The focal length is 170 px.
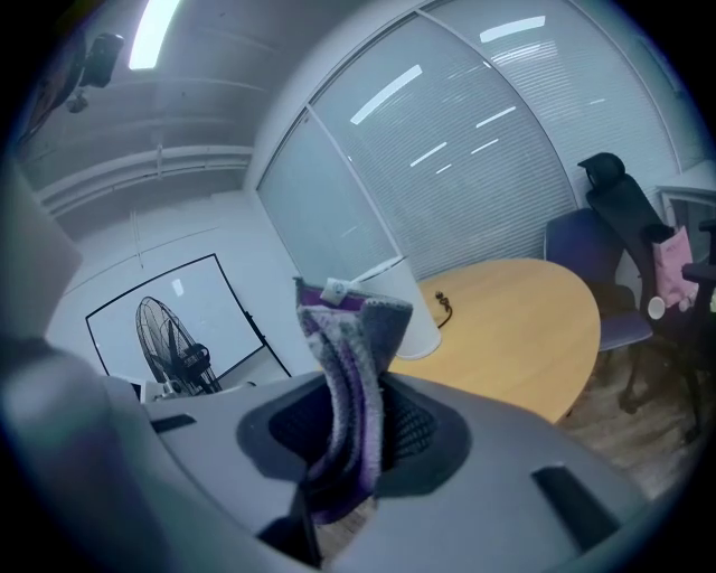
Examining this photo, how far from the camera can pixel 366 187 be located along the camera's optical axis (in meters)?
1.042

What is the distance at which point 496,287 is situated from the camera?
523mm

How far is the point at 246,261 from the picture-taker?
1589 millimetres

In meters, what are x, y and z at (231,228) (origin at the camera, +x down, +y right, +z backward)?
(-0.633, -1.423, -1.560)

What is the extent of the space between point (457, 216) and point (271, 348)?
172.3cm

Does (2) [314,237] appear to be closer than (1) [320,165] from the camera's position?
No

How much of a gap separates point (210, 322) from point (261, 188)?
1.481 metres

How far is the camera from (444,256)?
0.972 m

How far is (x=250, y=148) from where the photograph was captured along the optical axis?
4.562 feet

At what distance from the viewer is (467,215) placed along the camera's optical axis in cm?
80.9

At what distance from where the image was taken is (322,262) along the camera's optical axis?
153.2 cm

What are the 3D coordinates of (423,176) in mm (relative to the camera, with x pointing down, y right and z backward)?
(-631, 368, -840)

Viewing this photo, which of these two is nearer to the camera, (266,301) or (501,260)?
(501,260)

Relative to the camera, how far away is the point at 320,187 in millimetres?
1214

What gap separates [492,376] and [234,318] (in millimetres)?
1567

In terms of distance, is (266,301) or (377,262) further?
(266,301)

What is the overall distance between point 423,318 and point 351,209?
1.010 meters

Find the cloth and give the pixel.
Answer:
(348, 370)
